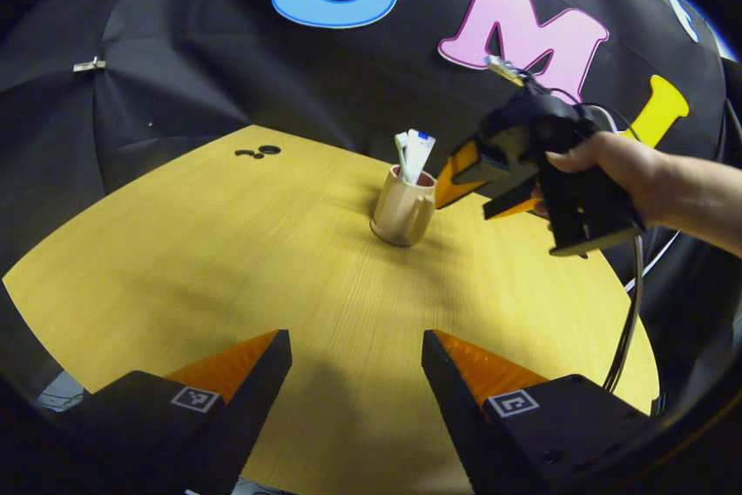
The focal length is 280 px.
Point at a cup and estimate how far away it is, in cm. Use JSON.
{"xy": [407, 200], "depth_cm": 40.6}
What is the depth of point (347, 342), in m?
0.25
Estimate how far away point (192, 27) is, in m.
0.45
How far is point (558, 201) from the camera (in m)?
0.18
